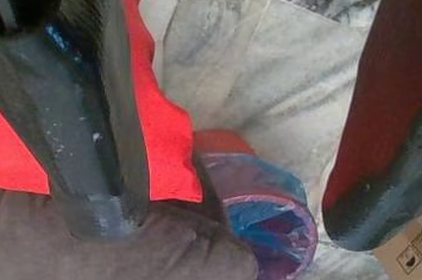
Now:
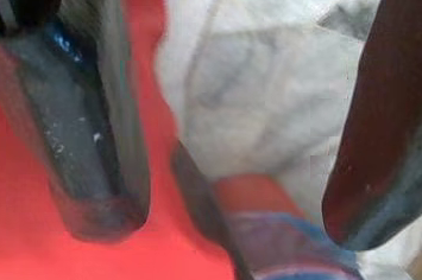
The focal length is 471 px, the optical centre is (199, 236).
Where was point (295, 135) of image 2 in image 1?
[257, 95]
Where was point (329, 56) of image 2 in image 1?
[286, 24]
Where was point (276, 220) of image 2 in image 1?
[237, 158]
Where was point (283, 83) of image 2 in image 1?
[247, 46]
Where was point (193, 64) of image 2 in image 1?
[169, 25]
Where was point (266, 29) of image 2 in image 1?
out of view
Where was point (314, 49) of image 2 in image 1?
[273, 17]
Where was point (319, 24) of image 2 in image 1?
out of view
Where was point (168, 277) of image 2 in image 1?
[146, 116]
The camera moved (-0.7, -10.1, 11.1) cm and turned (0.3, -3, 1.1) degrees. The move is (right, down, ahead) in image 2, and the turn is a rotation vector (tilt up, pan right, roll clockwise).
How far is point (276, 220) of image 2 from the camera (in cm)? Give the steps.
Match in image 1: (237, 158)
Lens distortion: small
Corrected for the turn = (237, 158) rotated by (-0.3, 3, -1.1) degrees = (260, 159)
Parallax in y = 159 - 220 = -61 px
Pixels from centre = 159 - 236 = -77 px
Depth = (focal length * move down - pixels from centre * move ahead) / parallax = (471 * (-10.1) - (-77) * 11.1) / (-61) = (-4757.1 - (-854.7)) / (-61) = -3902.4 / (-61) = 64.0 cm
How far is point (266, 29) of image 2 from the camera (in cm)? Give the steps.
Match in image 1: out of view, so can't triangulate
Estimated depth ≈ 64.2 cm
